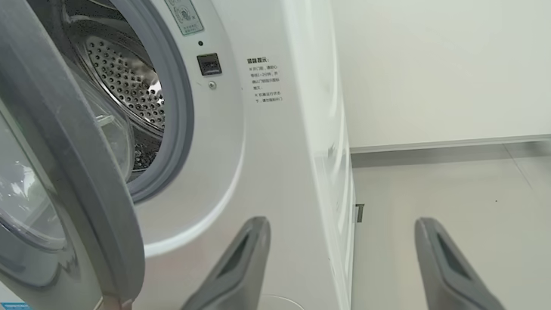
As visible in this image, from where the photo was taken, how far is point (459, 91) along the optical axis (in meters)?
0.884

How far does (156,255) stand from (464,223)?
0.617 meters

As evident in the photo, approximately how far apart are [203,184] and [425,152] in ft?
2.651

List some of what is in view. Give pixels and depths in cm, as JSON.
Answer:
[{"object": "white washing machine", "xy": [290, 150], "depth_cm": 39.2}, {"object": "door", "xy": [63, 150], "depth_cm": 22.5}]

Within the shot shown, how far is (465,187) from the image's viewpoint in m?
0.874

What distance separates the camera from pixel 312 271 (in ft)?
1.530

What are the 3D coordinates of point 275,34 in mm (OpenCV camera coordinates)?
(1, -105, 342)

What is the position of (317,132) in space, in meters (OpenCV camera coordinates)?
(0.046, -0.024, 0.414)

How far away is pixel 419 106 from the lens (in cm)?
92.3

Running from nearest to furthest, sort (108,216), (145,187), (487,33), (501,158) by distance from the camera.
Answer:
(108,216) → (145,187) → (487,33) → (501,158)

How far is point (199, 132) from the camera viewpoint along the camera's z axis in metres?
0.423

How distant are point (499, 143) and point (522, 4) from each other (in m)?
0.414

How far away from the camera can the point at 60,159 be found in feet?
0.743

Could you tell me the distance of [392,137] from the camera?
38.61 inches

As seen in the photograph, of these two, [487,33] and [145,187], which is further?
[487,33]

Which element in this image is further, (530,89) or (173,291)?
(530,89)

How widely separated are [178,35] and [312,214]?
0.229m

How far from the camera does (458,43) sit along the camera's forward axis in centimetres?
83.1
